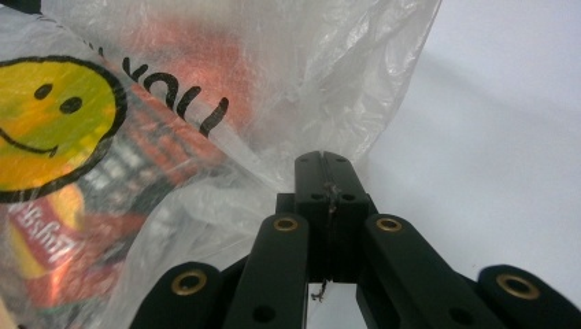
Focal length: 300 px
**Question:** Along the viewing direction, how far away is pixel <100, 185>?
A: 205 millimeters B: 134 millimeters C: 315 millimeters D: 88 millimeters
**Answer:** B

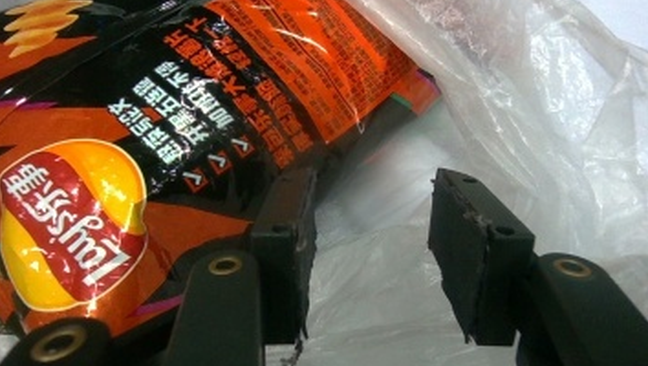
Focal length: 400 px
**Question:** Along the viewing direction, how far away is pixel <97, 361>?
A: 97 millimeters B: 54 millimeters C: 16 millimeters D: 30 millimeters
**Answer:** B

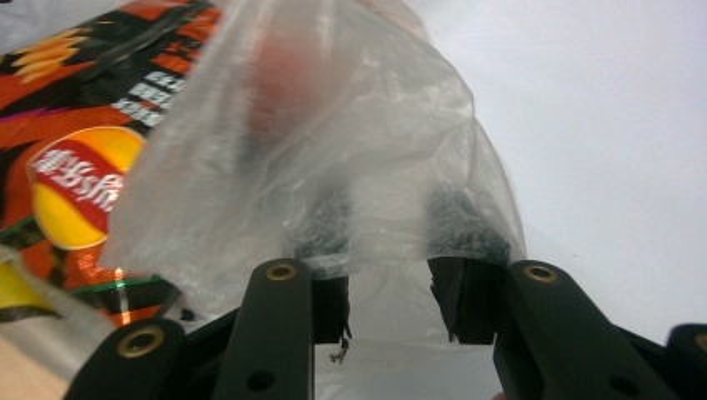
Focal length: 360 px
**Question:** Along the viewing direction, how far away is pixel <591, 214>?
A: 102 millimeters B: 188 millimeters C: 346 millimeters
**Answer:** B

